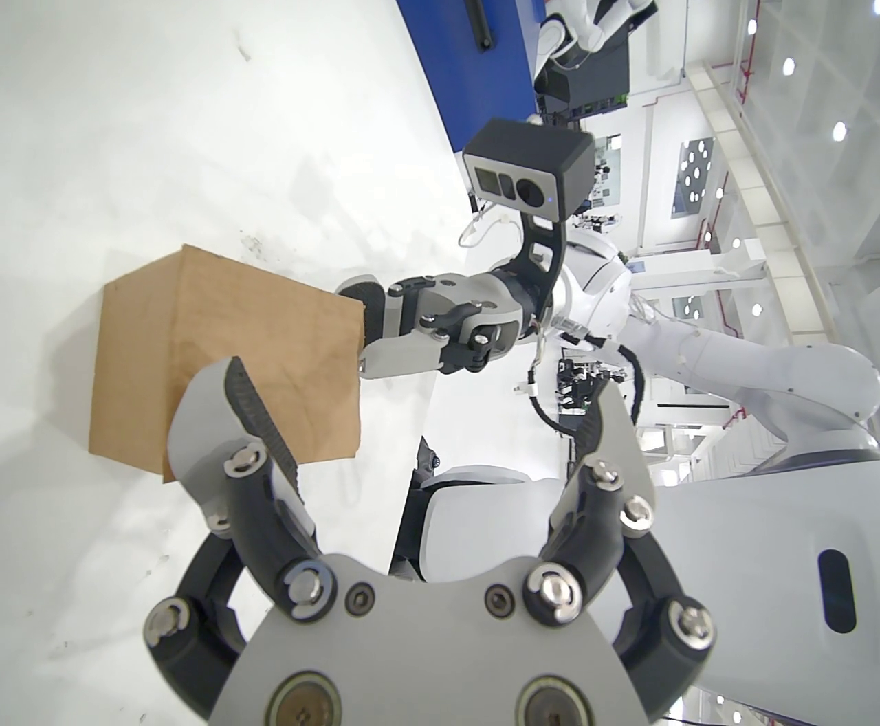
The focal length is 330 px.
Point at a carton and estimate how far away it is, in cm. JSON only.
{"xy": [226, 337], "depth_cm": 12.0}
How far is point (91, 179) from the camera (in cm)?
13.8
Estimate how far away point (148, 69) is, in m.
0.155
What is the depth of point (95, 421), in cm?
13.7
